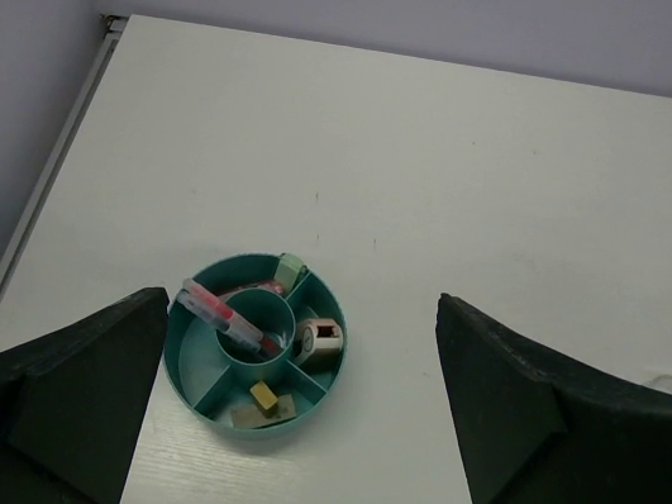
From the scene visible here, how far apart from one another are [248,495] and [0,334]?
0.28 meters

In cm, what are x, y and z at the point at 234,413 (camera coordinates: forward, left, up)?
(42.1, 8.6, -13.7)

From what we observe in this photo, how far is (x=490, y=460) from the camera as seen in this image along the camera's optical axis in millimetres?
103

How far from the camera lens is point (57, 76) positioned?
60.5 centimetres

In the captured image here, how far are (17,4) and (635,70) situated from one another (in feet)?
2.58

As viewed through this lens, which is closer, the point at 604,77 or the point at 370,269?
the point at 370,269

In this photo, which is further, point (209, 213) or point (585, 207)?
point (585, 207)

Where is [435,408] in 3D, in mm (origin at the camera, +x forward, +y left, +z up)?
(483, -96, -151)

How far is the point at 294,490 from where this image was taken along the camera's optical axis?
0.43m

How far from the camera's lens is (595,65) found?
27.67 inches

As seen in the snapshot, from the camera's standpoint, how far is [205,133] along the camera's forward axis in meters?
0.60

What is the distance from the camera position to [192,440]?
0.44 meters

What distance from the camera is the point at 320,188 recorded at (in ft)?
1.92

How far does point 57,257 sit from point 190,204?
148mm

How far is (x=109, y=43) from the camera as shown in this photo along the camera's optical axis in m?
0.67

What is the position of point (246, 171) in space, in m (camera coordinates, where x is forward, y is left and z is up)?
(0.584, 0.107, 0.095)

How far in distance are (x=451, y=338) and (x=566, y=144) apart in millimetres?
621

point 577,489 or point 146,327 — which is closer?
point 577,489

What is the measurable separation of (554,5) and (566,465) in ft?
2.29

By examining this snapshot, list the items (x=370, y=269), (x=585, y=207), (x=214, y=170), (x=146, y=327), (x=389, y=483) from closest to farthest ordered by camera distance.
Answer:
1. (x=146, y=327)
2. (x=389, y=483)
3. (x=370, y=269)
4. (x=214, y=170)
5. (x=585, y=207)

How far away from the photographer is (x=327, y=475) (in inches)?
17.45

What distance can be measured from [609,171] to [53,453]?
0.71 meters

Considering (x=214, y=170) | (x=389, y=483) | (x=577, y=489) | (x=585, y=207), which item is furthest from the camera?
(x=585, y=207)
